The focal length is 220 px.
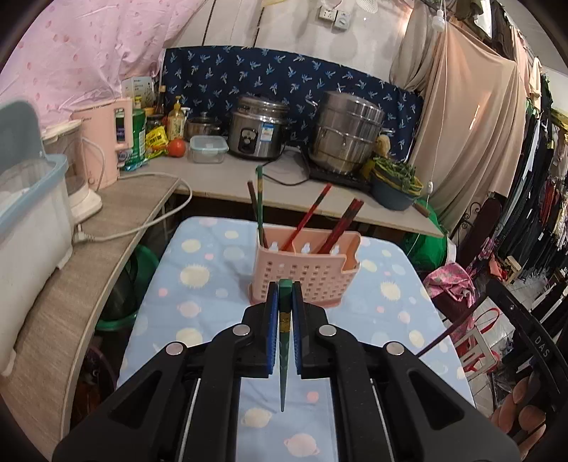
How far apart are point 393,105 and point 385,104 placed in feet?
0.156

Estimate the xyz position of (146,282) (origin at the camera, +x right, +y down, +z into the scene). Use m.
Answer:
(-0.451, 0.169, 0.596)

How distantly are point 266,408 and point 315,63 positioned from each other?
1.255 metres

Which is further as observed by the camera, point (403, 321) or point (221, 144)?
point (221, 144)

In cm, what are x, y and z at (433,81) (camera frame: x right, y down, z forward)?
(81.7, -81.7, 77.0)

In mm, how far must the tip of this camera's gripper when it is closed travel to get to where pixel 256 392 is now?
247

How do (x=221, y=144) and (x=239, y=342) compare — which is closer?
(x=239, y=342)

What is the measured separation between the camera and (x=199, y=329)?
323 millimetres

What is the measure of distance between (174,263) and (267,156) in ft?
2.026

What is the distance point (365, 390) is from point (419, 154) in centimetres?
131.1

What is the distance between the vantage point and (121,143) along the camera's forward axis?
1.530ft

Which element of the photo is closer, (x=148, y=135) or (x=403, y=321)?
(x=403, y=321)

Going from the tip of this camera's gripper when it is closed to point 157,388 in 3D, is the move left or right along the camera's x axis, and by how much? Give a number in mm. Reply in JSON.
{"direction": "left", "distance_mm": 38}

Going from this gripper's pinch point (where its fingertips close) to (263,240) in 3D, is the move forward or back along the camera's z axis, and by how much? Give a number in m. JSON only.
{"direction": "forward", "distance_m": 0.223}

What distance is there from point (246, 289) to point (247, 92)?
0.970 m

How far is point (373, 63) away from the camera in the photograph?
923 mm

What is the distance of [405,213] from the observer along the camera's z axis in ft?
2.780

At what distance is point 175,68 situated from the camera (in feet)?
2.610

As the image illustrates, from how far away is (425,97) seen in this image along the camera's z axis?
0.865 meters

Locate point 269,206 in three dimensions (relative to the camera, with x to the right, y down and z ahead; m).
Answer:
(-0.047, -0.073, 0.651)

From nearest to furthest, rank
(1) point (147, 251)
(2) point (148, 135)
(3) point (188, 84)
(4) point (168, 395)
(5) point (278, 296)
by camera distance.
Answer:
(4) point (168, 395) → (5) point (278, 296) → (1) point (147, 251) → (2) point (148, 135) → (3) point (188, 84)

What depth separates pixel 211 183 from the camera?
653mm

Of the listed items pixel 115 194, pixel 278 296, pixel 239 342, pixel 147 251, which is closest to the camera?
pixel 239 342

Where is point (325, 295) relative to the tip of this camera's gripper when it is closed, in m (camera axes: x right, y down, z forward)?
(0.077, 0.086, 0.262)

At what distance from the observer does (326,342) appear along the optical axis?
7.4cm

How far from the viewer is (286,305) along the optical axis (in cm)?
11.4

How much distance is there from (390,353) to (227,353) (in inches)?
2.24
